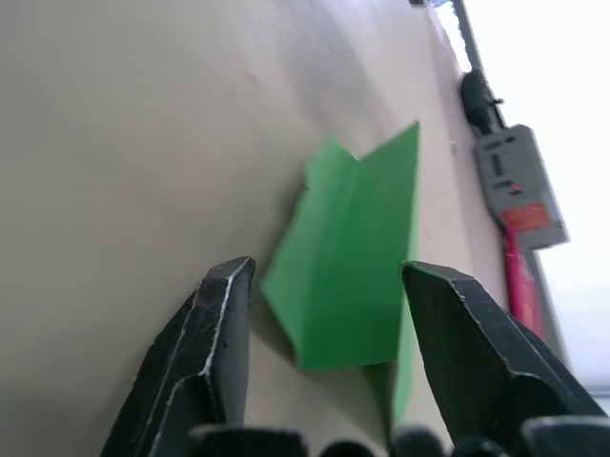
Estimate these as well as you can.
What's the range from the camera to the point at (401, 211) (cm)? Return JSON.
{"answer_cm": 14.1}
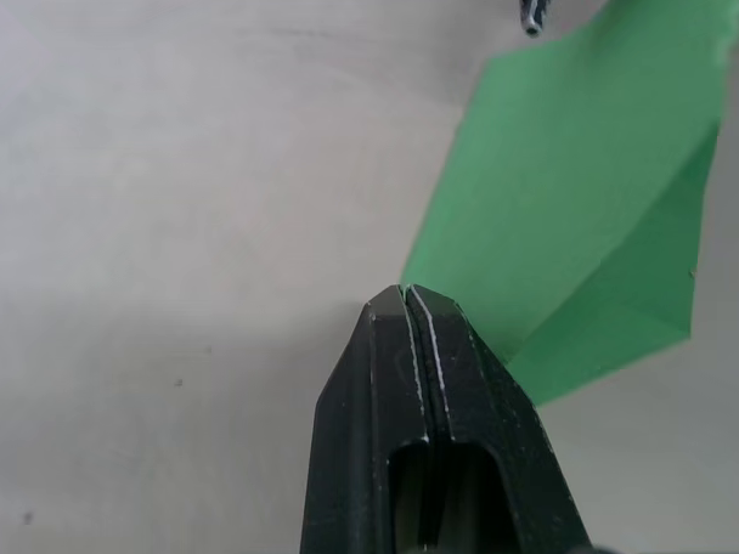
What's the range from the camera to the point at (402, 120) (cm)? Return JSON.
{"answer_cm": 14.6}
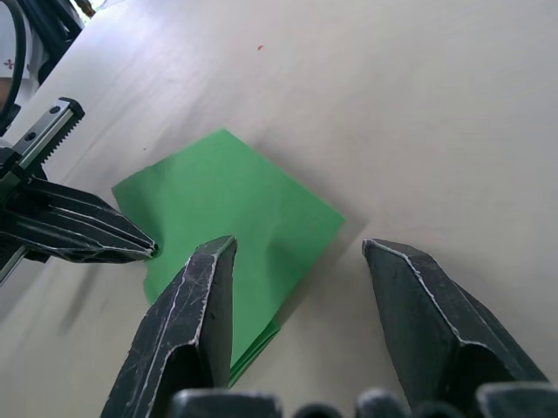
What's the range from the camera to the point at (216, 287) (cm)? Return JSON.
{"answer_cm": 7.3}
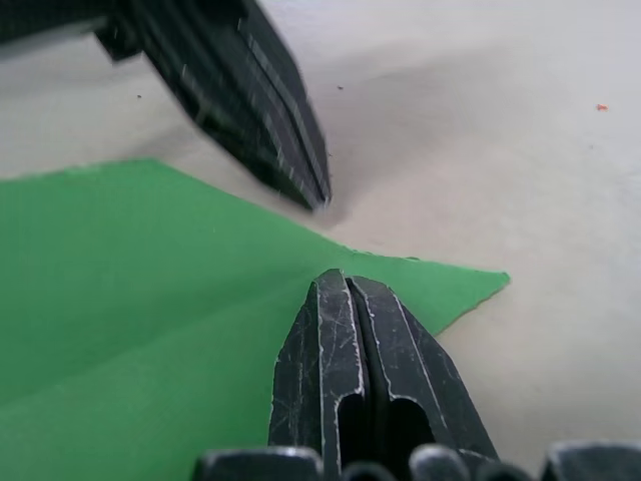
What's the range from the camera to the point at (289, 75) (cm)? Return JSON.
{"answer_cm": 10.9}
